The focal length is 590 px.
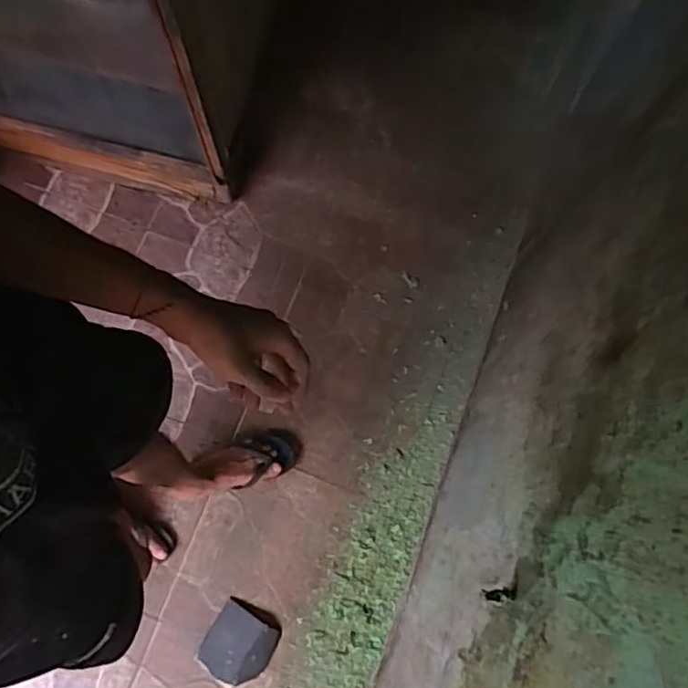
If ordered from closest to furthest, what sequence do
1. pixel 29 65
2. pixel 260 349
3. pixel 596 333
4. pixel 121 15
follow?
pixel 260 349 < pixel 596 333 < pixel 121 15 < pixel 29 65

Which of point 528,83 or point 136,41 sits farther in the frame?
point 528,83

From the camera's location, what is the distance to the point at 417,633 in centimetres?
103.4

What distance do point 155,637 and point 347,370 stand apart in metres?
0.71

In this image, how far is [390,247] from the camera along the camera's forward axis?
57.34 inches

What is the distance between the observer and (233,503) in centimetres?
132.5

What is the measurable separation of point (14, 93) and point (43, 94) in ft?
0.25

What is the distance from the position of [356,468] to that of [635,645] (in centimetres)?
91.7

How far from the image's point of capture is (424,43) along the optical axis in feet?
5.43

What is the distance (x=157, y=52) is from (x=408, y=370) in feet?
2.75

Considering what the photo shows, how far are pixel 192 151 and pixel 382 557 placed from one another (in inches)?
37.84

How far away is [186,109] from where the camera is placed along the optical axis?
1.09m

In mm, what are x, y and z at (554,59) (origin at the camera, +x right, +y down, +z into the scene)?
(542, -733, 1527)

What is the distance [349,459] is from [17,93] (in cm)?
103.3

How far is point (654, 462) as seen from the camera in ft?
1.70

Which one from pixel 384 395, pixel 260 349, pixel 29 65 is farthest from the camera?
pixel 384 395

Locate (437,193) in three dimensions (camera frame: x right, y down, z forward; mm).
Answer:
(239, -384, 1512)

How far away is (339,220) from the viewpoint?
147.4 cm

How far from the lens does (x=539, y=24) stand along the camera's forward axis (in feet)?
5.10

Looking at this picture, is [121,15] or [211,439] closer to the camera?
[121,15]

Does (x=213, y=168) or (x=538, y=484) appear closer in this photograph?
(x=538, y=484)

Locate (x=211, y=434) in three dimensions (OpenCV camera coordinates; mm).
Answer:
(-306, 209, 1362)

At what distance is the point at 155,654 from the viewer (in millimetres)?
1239
